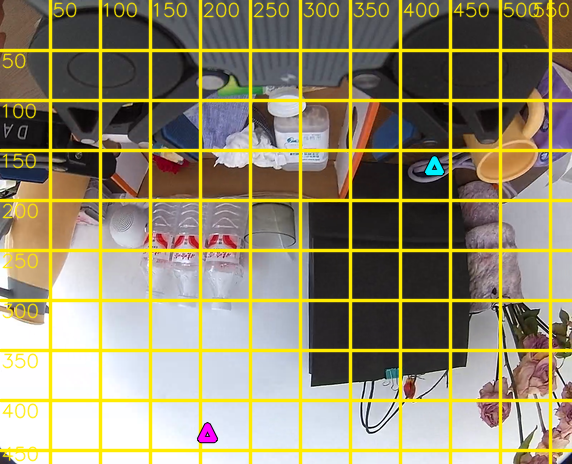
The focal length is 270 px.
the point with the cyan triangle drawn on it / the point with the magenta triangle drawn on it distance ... 0.590 m
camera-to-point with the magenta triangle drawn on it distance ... 0.356 m
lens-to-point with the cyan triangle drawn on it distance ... 0.351 m
